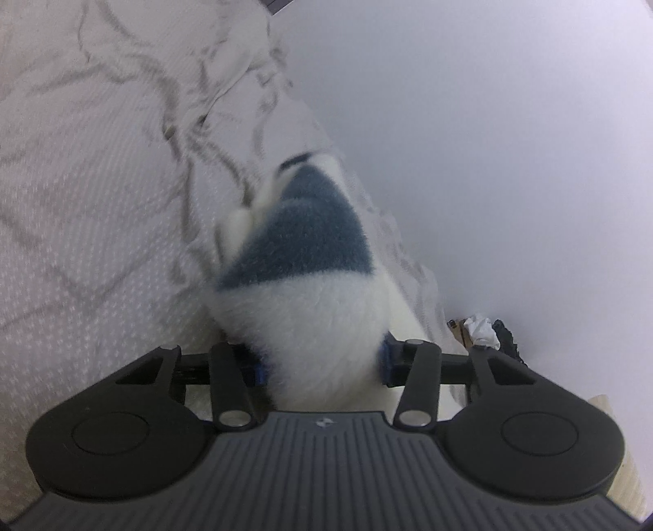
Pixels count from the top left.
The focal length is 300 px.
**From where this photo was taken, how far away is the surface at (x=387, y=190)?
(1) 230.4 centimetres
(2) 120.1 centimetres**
2

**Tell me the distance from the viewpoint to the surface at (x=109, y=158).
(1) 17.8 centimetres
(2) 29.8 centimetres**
1

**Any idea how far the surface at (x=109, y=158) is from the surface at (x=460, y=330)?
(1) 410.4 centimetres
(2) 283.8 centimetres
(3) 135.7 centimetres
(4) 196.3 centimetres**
3

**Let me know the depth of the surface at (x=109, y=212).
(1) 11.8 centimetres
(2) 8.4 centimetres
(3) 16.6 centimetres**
3

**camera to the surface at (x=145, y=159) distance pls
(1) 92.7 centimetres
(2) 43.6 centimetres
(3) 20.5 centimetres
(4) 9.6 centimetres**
3

